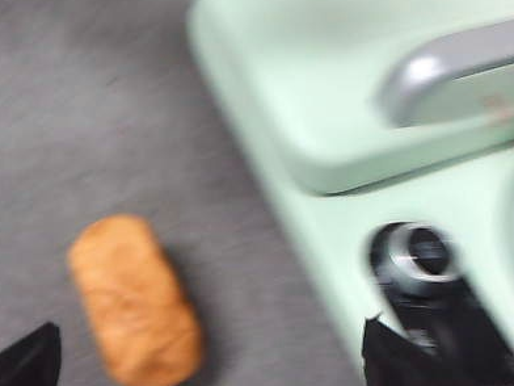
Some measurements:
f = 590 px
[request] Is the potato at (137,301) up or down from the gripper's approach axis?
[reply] Down
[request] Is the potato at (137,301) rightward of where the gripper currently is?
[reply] Nope
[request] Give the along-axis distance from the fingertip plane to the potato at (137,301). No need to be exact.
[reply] 0.15 meters
